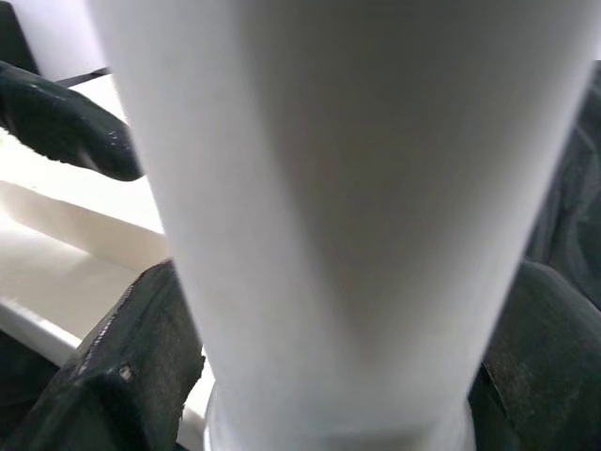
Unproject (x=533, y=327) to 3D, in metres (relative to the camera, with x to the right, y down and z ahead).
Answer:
(0.040, 0.019, 0.066)

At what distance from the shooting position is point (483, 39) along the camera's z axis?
0.139 ft

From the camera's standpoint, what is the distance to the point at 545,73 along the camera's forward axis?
1.99 inches

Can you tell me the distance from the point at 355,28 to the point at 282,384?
49 millimetres

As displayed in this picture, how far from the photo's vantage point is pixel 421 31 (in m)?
0.04

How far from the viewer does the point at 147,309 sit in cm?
6.3

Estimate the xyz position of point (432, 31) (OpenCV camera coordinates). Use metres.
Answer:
(0.014, -0.020, 0.040)

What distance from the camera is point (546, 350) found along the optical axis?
63 mm

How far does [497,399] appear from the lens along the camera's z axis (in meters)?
0.08

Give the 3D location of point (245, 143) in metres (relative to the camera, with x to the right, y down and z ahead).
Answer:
(-0.007, -0.010, 0.047)

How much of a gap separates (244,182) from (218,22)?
19 millimetres

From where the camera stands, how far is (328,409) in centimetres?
5.7

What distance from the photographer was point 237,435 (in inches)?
2.79

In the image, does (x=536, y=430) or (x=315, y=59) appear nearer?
(x=315, y=59)

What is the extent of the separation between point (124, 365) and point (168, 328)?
0.01 metres

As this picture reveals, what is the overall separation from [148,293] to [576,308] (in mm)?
71

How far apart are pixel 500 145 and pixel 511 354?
41mm

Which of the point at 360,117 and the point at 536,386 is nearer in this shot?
the point at 360,117

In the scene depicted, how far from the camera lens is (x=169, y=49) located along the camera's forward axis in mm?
44
